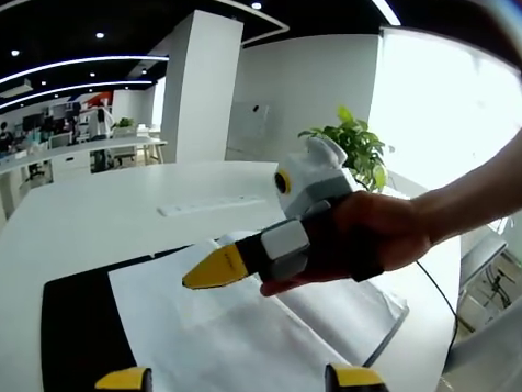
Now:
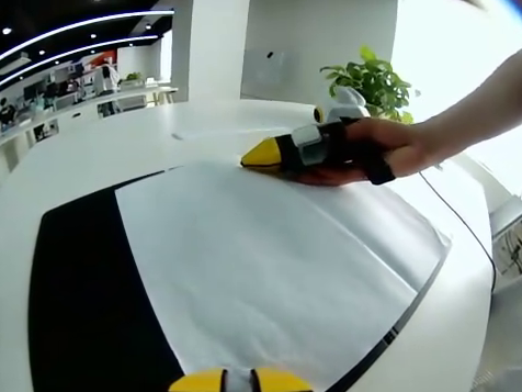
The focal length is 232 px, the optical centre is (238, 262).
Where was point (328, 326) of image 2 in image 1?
out of view
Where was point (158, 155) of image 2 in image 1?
[145, 235]
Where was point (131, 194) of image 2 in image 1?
[123, 280]
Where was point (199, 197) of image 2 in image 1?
[179, 288]
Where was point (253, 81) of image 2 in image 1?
[239, 135]
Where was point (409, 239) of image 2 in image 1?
[360, 319]
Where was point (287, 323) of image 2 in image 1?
out of view
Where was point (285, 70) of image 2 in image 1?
[270, 125]
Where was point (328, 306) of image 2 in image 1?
[276, 386]
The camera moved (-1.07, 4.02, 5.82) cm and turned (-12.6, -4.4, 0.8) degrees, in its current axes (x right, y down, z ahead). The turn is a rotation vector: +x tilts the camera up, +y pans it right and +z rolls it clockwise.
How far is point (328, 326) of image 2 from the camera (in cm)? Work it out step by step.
In image 1: out of view, so can't triangulate
Estimated depth ~ 14.2 cm
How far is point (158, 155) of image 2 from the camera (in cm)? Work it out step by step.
In image 1: (145, 235)
Lens distortion: too large to triangulate
Estimated depth ~ 33.6 cm
